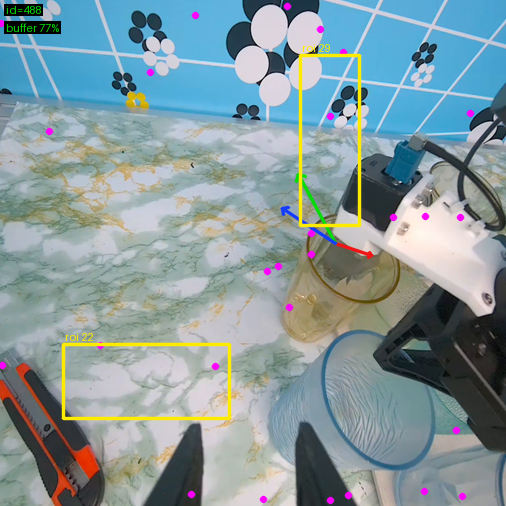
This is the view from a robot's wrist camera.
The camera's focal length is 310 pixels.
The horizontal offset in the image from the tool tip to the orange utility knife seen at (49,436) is 17 cm left.
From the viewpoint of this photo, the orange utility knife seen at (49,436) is 27 cm away.
